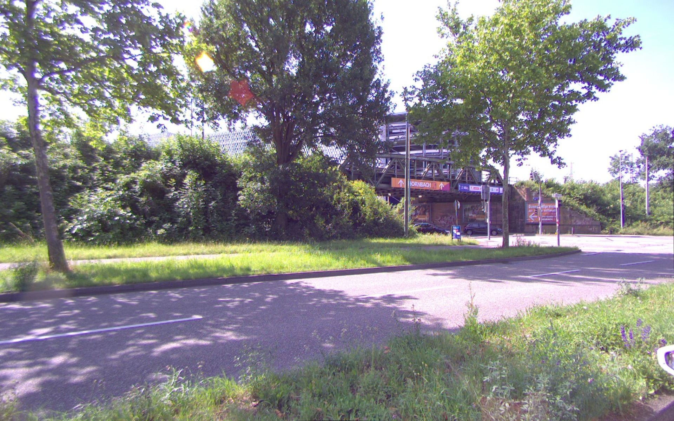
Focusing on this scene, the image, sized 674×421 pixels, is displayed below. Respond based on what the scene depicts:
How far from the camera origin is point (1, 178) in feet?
57.4

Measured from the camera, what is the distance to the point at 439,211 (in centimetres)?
5239

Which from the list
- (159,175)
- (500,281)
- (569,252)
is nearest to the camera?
(500,281)

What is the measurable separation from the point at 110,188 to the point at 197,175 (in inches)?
200

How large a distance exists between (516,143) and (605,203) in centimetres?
3560

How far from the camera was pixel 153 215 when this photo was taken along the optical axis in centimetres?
1931

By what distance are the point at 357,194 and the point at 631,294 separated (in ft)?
72.0

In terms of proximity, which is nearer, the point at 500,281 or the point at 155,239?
the point at 500,281

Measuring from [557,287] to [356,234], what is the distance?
1754cm

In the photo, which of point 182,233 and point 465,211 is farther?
point 465,211

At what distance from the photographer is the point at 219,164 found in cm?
2436

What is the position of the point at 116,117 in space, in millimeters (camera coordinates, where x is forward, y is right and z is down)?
(11933, -7706, -3178)

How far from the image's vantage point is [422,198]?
179 ft

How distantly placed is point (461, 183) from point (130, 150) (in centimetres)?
3594

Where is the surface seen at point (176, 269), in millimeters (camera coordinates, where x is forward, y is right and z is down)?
(8844, -4173, 1391)

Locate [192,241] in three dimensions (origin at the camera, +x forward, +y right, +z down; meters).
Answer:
(18.81, -8.03, 1.50)

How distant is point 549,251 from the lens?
660 inches

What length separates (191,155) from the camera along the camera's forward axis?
24021 mm

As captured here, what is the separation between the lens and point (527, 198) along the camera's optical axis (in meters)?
47.5

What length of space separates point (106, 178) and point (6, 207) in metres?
5.56

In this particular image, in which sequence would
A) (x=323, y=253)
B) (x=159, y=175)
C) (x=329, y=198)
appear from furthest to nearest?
(x=329, y=198) → (x=159, y=175) → (x=323, y=253)

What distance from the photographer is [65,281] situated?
24.1ft

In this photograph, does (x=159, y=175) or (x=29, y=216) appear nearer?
(x=29, y=216)
